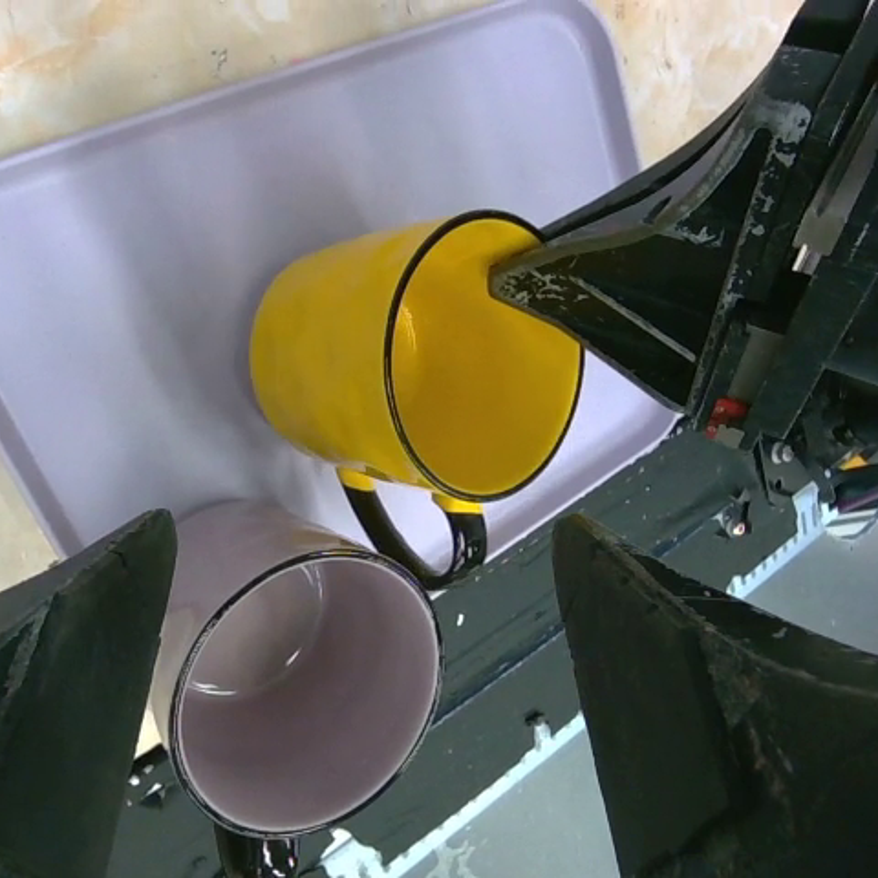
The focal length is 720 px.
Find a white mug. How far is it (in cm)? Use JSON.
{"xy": [297, 681], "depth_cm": 28.0}
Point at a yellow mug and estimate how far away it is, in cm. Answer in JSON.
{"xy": [385, 394], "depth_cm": 19.6}
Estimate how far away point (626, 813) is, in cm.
10.7
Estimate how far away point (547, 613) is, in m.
0.37
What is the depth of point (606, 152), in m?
0.34
